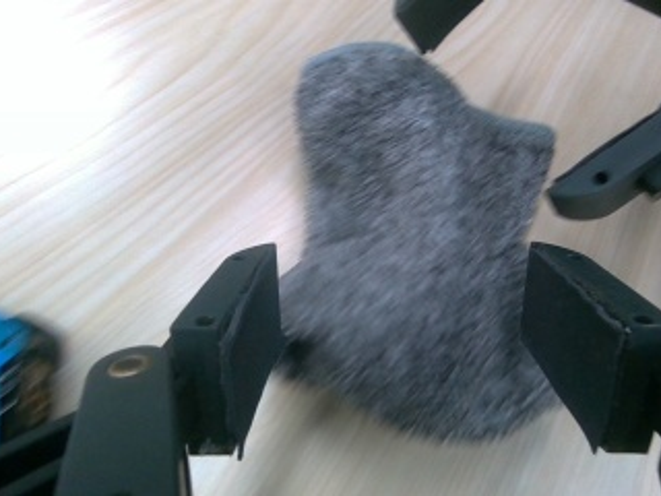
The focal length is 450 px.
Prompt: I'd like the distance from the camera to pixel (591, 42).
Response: 28.1 cm from the camera.

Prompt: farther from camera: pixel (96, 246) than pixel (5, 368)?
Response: yes

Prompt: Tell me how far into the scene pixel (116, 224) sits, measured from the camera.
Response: Looks like 17.5 cm.

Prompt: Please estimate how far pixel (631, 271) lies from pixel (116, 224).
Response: About 21.7 cm.

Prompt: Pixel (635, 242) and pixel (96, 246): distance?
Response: Best guess: 23.1 cm.

